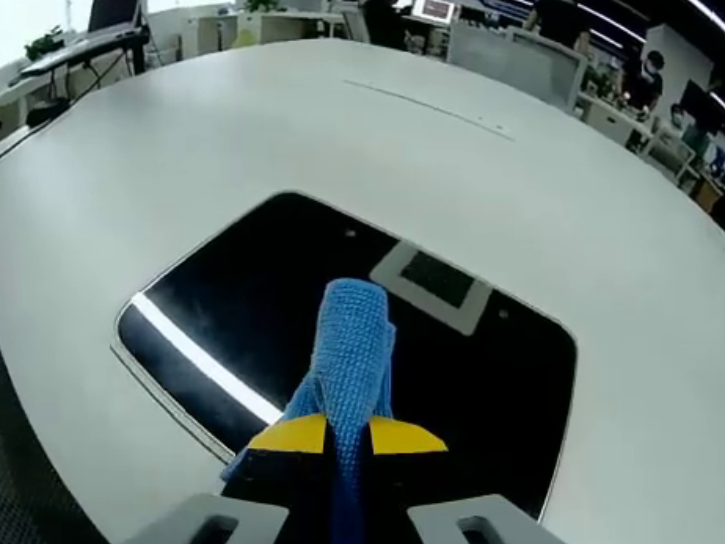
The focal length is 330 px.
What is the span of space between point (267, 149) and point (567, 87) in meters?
1.764

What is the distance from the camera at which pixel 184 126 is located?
0.314m

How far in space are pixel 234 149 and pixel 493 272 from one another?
0.815 ft

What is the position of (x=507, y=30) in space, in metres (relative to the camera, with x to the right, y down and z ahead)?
(0.791, -1.233, 1.252)

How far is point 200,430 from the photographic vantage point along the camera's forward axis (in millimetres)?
113

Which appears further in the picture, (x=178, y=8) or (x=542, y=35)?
(x=178, y=8)

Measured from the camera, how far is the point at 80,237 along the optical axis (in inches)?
6.91

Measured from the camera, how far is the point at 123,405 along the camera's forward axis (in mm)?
113

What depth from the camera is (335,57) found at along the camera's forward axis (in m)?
0.702

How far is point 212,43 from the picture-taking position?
3612 millimetres

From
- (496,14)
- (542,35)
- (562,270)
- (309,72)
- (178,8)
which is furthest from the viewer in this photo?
(496,14)

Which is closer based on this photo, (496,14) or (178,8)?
(178,8)

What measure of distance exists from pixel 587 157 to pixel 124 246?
27.86 inches

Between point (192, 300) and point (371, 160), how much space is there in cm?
21.0

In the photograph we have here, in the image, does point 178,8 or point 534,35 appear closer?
point 534,35

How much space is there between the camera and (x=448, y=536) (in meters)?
0.046

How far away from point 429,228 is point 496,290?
0.227 ft

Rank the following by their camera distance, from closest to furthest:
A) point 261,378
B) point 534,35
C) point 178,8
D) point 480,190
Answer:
point 261,378, point 480,190, point 534,35, point 178,8

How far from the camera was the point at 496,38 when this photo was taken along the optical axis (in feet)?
2.949

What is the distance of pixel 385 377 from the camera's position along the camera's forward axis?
0.382ft

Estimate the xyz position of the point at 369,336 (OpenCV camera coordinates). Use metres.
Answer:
(0.003, 0.023, 0.115)

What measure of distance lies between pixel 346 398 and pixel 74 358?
0.476ft

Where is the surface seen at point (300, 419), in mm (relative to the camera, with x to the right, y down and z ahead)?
(-19, 47, 96)
